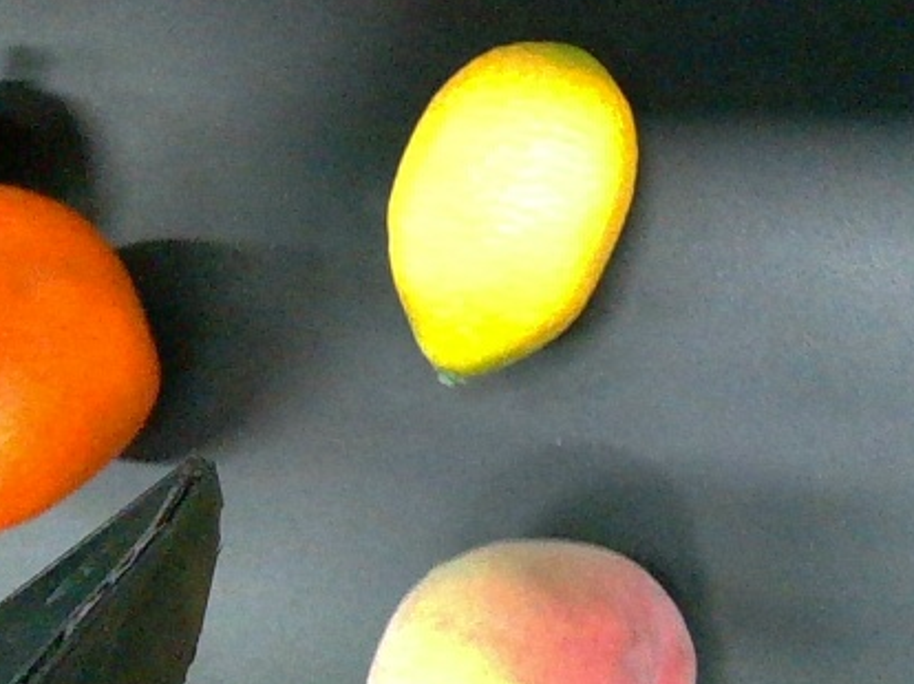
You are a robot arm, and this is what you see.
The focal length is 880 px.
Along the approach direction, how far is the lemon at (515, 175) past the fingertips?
Approximately 11.1 centimetres.
